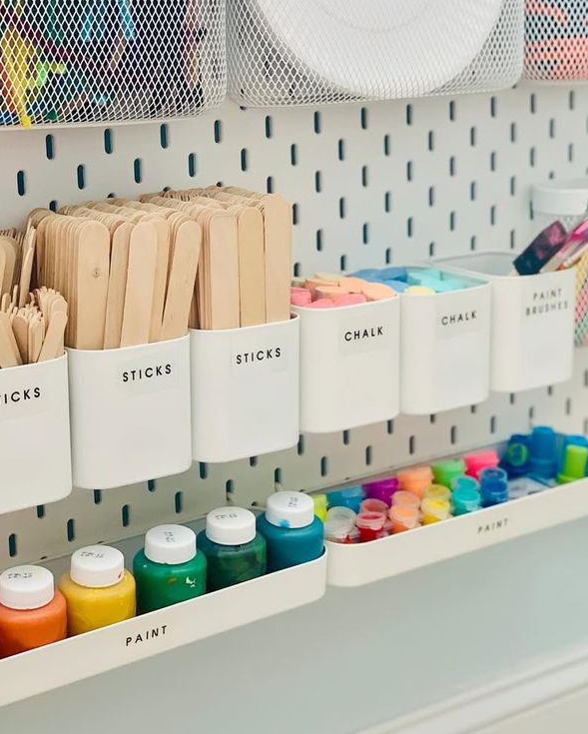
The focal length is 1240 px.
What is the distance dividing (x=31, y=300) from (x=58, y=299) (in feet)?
0.11

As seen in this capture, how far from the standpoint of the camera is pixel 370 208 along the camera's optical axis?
1.04 metres

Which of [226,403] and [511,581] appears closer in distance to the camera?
[226,403]

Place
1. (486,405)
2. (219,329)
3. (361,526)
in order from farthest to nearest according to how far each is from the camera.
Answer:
(486,405), (361,526), (219,329)

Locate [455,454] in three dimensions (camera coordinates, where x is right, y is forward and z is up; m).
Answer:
(0.15, 1.15, -0.08)

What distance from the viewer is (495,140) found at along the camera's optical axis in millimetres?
1111

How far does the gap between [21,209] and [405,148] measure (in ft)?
1.14

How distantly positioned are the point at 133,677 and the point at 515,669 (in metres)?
0.44

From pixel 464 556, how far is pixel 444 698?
139 mm

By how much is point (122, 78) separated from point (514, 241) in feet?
1.63

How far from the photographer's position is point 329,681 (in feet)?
3.73

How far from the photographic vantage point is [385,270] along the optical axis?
1.00m

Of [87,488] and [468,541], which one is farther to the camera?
[468,541]

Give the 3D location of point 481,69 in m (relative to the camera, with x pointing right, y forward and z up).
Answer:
(0.14, 0.95, 0.23)

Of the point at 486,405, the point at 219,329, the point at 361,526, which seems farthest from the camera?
the point at 486,405

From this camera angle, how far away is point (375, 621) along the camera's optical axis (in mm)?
1156

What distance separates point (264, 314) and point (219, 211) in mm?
81

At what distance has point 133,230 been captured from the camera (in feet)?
2.48

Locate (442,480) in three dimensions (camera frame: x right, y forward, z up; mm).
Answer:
(128, 1066, -98)

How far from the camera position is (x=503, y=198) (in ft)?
3.71

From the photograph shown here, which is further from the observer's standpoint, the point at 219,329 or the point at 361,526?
the point at 361,526

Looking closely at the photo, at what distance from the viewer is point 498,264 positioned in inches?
43.8

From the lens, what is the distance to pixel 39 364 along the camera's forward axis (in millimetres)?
747
